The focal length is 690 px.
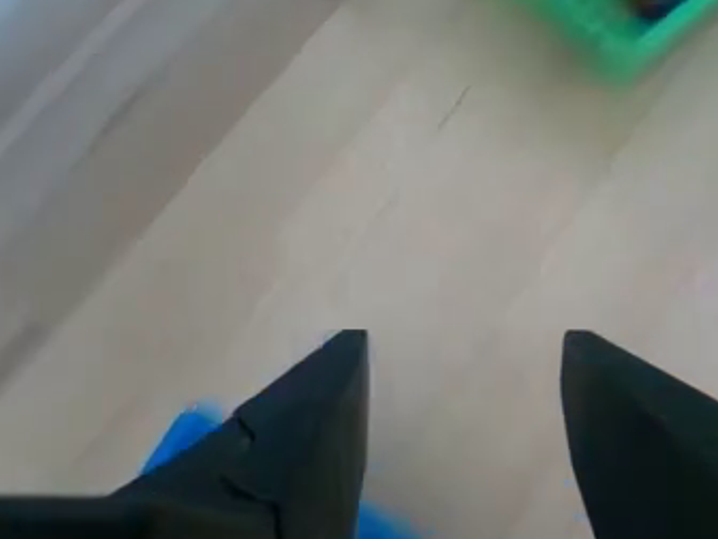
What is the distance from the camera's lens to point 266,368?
0.271 meters

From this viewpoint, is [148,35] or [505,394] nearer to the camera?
[505,394]

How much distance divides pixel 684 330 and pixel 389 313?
0.355 feet

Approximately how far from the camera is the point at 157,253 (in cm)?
29.3

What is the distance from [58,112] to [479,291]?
0.210m

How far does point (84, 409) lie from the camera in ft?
0.920

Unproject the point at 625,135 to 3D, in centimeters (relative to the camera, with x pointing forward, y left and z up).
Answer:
(26.8, -10.6, 5.3)

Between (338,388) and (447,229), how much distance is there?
0.194 metres

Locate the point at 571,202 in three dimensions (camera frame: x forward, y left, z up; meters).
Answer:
(0.265, -0.083, 0.026)

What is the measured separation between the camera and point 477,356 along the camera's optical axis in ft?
0.840

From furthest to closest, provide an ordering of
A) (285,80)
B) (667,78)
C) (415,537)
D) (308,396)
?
(285,80)
(667,78)
(415,537)
(308,396)

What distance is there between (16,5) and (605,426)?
362 mm

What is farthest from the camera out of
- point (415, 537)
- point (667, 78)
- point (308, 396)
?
point (667, 78)

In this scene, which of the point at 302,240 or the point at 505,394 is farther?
the point at 302,240

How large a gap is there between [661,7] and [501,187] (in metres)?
0.092

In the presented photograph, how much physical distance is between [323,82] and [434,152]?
61 mm

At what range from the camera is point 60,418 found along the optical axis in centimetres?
28.1

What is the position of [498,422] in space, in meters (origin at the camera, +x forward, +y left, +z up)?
(0.248, -0.051, -0.055)

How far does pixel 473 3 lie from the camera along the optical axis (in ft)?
0.977

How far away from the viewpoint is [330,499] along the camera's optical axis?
7.7 cm

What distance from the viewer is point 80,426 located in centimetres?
27.9

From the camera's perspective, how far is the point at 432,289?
0.266 metres
